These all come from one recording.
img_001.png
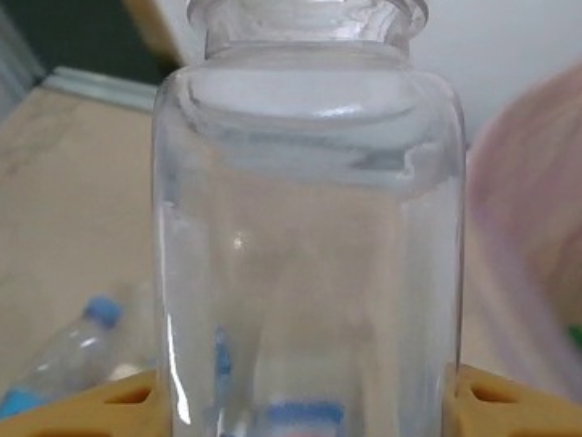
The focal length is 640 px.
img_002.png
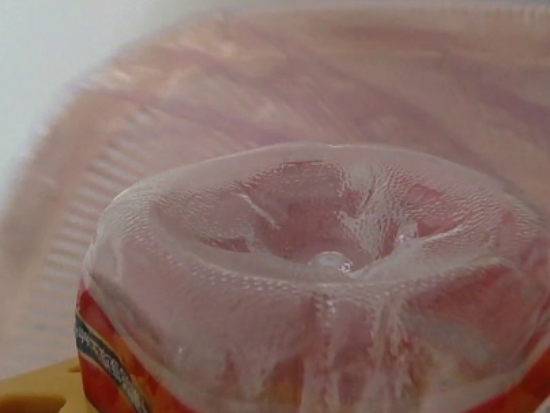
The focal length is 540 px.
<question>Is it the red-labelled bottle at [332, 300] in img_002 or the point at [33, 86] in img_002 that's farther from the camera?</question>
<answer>the point at [33, 86] in img_002</answer>
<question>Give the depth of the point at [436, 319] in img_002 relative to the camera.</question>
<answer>6.2 cm</answer>
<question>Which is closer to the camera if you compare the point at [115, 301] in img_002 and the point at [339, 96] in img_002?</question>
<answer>the point at [115, 301] in img_002</answer>
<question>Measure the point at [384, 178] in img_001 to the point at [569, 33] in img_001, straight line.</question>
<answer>52.2 cm</answer>
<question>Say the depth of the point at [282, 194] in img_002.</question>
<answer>9.5 cm</answer>
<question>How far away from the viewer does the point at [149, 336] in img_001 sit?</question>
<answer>59.3 cm</answer>
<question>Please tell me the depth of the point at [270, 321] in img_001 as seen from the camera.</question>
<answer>7.8 cm</answer>
